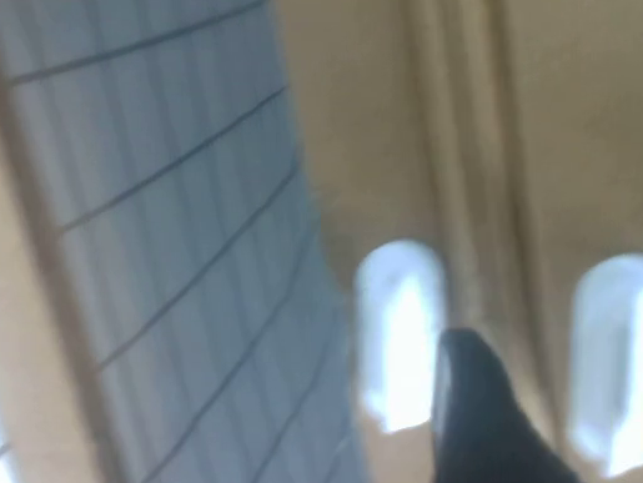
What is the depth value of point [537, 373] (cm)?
14.9
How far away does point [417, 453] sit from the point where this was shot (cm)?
16.6
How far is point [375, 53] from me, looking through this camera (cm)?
14.2
